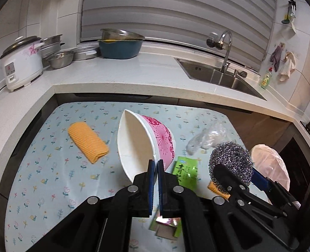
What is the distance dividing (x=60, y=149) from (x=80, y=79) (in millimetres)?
273

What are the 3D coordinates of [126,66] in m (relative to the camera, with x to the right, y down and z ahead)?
(-0.133, -0.274, 0.553)

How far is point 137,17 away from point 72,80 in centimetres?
69.2

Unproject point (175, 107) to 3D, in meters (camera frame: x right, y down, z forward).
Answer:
(0.072, -0.067, 0.465)

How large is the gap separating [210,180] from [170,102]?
316mm

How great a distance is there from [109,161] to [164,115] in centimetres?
22.4

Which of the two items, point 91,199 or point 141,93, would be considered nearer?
point 91,199

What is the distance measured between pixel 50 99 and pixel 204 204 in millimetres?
561

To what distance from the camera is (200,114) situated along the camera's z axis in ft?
1.48

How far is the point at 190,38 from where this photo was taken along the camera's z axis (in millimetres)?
815

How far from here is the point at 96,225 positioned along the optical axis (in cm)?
5.1

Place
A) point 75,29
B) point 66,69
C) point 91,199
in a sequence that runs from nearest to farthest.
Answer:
point 91,199
point 66,69
point 75,29

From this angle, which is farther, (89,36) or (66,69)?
(89,36)

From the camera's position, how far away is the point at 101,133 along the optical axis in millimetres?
332

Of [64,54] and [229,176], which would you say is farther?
[64,54]

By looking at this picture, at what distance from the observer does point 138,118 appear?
0.14 meters

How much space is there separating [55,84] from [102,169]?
0.39 meters

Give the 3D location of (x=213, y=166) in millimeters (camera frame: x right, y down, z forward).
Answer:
(72, 50, 147)

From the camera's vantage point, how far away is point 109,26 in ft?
2.35

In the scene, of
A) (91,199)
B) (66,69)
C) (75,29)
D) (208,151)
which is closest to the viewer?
(91,199)

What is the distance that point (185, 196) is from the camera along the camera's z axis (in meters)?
0.07

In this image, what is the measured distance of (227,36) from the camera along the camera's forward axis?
77.3 cm

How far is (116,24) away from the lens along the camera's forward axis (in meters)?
0.71
